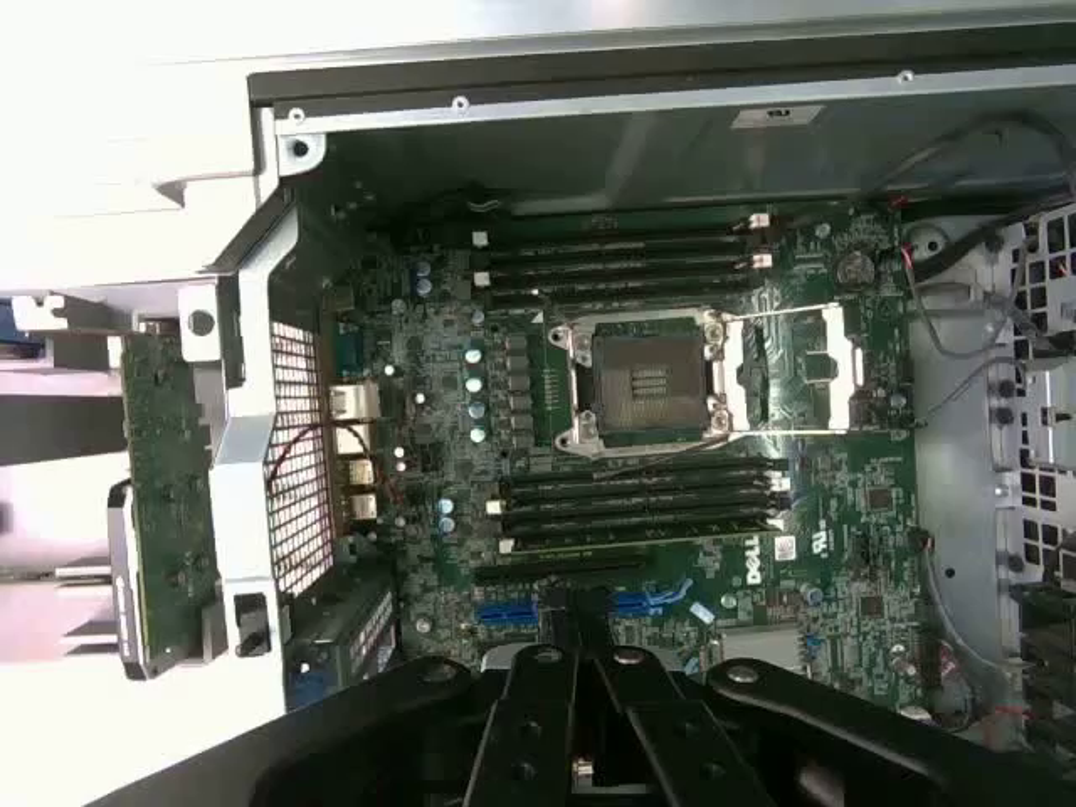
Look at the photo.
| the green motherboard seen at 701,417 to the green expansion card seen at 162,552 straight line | 272 millimeters. |
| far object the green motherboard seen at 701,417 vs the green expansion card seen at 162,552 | The green motherboard. |
